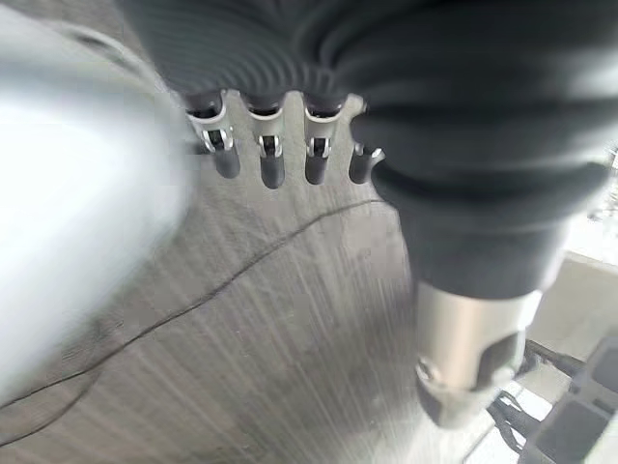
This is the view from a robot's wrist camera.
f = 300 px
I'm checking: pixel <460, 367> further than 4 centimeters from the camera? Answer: Yes
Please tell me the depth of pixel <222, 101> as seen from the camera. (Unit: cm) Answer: Approximately 11.4 centimeters
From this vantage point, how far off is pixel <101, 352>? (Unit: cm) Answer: Approximately 66.7 centimeters
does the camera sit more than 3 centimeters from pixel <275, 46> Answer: Yes
